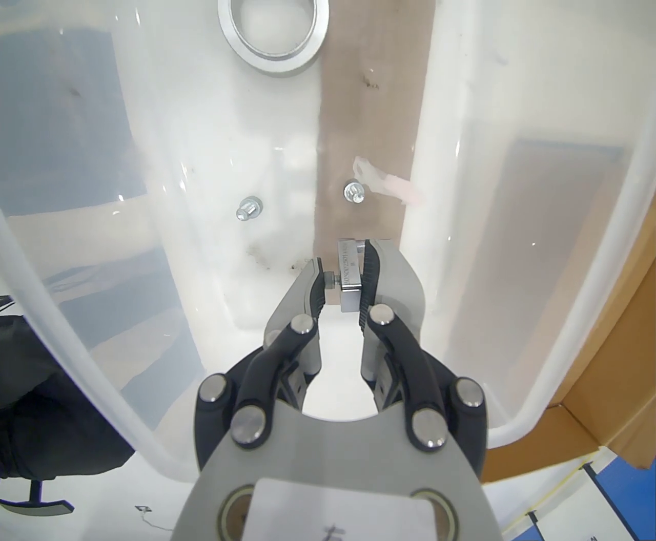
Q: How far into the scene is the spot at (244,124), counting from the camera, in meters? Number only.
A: 0.134
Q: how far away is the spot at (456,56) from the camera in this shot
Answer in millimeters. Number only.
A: 132
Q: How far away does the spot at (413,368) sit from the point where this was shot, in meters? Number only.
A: 0.072
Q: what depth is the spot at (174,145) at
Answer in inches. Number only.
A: 5.2
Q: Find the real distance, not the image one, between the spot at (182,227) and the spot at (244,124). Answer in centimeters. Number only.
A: 7.6
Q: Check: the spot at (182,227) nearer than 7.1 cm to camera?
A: Nope
